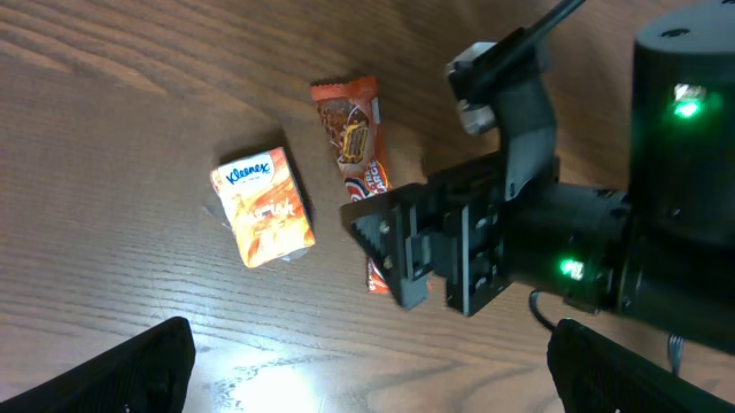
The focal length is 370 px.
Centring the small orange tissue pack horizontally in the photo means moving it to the right.
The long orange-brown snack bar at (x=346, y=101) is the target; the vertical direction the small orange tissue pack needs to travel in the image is up.
